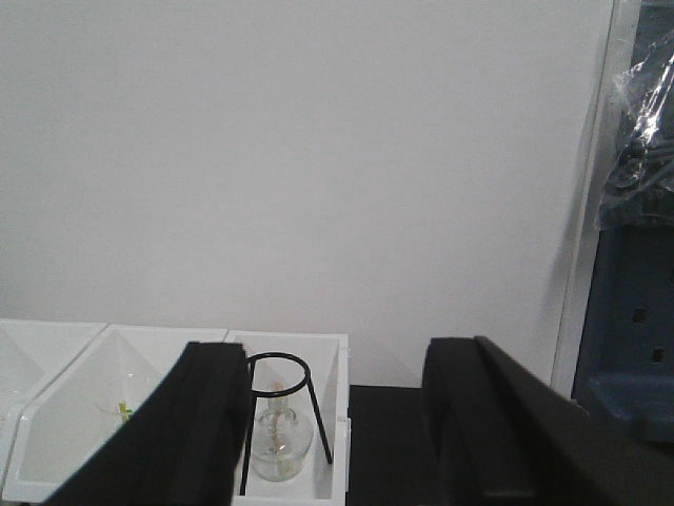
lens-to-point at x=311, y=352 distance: 68 centimetres
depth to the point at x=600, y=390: 68 centimetres
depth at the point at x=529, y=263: 70 centimetres
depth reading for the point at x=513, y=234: 69 centimetres
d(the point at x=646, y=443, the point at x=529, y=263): 25 centimetres
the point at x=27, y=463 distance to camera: 50 centimetres
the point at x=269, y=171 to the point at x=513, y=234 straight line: 33 centimetres
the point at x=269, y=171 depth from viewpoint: 68 centimetres
